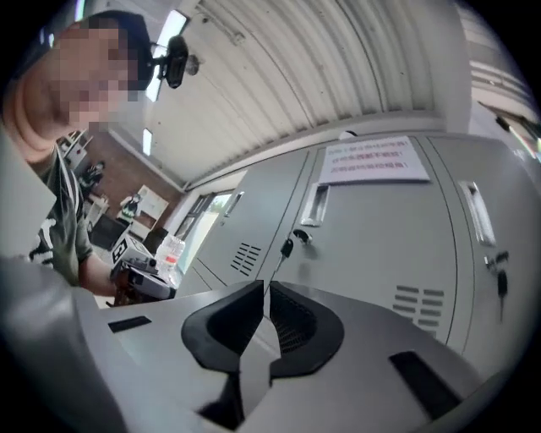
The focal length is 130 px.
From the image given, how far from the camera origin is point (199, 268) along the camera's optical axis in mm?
342

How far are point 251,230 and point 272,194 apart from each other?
111 millimetres

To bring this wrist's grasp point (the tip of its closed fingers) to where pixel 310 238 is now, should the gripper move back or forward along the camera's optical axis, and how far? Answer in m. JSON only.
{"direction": "forward", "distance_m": 0.093}

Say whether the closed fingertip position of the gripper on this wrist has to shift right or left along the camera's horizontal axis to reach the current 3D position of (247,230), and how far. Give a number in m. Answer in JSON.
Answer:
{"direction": "left", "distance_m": 0.048}

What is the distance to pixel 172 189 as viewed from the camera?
3.498 metres

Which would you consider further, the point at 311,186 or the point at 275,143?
the point at 275,143

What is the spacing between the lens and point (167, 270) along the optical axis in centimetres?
112.1

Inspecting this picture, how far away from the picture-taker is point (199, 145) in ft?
6.694

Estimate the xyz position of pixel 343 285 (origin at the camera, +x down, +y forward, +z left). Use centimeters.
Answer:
(8.8, 13.8, -9.4)

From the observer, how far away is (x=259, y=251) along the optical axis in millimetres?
251

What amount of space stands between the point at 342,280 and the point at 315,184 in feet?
0.628

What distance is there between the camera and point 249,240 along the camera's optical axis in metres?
0.285

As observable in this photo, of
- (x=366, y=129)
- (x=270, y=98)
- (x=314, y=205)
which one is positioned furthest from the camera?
(x=270, y=98)

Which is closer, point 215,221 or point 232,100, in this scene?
point 215,221

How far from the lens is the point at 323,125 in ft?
3.586

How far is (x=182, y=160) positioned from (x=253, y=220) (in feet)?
11.472

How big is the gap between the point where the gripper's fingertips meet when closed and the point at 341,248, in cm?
12.5

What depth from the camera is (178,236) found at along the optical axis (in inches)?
114.63

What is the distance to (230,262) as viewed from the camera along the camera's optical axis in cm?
28.1

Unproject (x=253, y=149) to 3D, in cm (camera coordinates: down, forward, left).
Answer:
(-101.1, 178.9, 24.8)

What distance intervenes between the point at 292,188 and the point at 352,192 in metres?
0.139

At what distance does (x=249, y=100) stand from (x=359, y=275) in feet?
5.645

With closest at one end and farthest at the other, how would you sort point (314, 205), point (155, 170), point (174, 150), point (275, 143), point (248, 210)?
point (314, 205) < point (248, 210) < point (275, 143) < point (174, 150) < point (155, 170)

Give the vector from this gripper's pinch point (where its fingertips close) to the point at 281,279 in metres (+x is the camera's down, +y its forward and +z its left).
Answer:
(0.048, 0.084, -0.027)

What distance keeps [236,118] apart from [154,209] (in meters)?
3.721

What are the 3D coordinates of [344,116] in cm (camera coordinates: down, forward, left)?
(-97.6, 95.1, -73.0)

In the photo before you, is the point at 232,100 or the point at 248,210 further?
the point at 232,100
